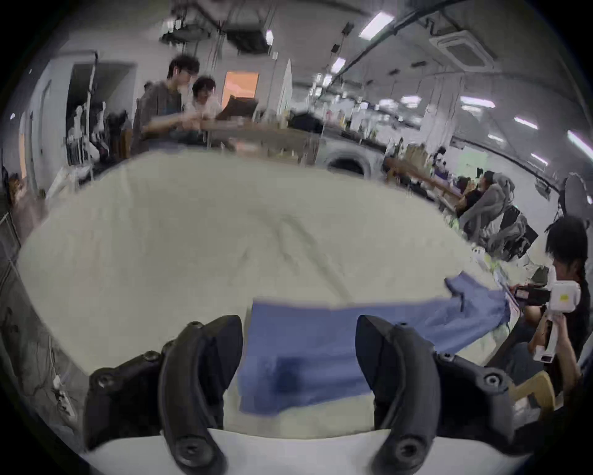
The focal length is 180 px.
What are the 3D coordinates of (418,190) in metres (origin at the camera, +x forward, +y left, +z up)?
(3.491, -2.937, 1.148)

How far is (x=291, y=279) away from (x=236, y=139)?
1.254m

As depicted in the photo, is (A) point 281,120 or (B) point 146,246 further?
(A) point 281,120

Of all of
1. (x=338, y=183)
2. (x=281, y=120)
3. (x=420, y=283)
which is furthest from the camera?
(x=281, y=120)

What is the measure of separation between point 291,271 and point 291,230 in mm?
115

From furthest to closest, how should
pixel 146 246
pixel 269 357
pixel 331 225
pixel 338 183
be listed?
1. pixel 338 183
2. pixel 331 225
3. pixel 146 246
4. pixel 269 357

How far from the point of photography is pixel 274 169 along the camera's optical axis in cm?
74.7

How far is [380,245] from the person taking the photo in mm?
408

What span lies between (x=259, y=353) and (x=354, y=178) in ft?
3.337

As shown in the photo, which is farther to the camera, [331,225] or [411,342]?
[331,225]

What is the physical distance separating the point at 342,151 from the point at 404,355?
4.752 ft

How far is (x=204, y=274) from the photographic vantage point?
235 mm

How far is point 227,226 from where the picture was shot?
33.4 cm

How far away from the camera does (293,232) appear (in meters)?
0.368

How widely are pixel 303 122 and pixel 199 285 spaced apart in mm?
1265

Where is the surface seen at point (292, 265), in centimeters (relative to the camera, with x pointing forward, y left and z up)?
(29.3, 0.7, -4.6)

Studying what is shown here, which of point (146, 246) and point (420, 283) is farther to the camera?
point (420, 283)

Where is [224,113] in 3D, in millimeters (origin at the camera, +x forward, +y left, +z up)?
(897, 472, 811)

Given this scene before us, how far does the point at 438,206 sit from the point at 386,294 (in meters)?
1.535

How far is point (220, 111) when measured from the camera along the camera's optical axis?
86.9 centimetres

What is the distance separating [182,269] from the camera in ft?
0.753

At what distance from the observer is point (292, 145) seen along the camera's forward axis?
47.35 inches

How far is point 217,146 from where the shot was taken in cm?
129.3
